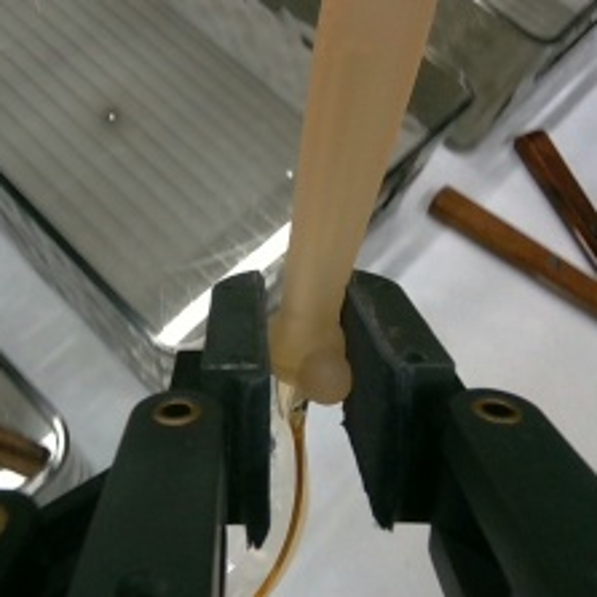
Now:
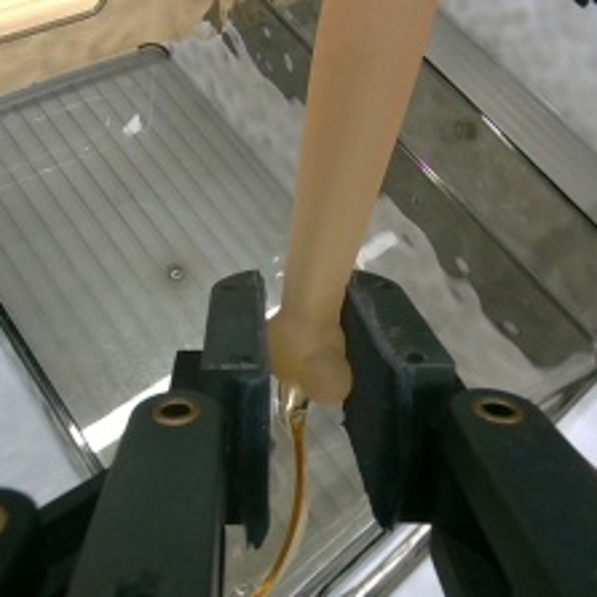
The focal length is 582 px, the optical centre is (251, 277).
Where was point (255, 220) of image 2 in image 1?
[180, 64]
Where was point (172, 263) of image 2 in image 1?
[107, 108]
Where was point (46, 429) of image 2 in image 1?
[16, 254]
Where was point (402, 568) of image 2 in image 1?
hidden
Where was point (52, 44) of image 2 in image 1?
out of view
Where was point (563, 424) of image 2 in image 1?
[482, 196]
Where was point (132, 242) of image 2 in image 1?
[69, 96]
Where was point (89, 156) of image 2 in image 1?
[19, 31]
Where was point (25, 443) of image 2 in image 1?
[0, 265]
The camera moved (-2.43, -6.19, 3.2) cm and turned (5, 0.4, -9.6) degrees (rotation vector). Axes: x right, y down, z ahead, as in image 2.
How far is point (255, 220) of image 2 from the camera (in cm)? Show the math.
Match in image 1: (180, 64)
Lens distortion: small
With the camera's turn undone = (180, 64) rotated by (-5, -0.4, 9.6) degrees = (209, 111)
Parallax in y = 111 - 220 = -109 px
Pixels from centre = 111 - 277 = -166 px
Depth = (focal length × move down - pixels from centre × move ahead) / parallax = (582 × (-6.19) - (-166) × 3.2) / (-109) = (-3602.58 - (-531.2)) / (-109) = -3071.38 / (-109) = 28.2 cm
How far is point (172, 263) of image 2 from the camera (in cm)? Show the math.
Match in image 1: (107, 108)
Lens distortion: small
With the camera's turn undone = (107, 108) rotated by (-5, -0.4, 9.6) degrees = (131, 140)
Parallax in y = 140 - 263 = -123 px
Pixels from centre = 140 - 277 = -137 px
Depth = (focal length × move down - pixels from centre × move ahead) / parallax = (582 × (-6.19) - (-137) × 3.2) / (-123) = (-3602.58 - (-438.4)) / (-123) = -3164.18 / (-123) = 25.7 cm
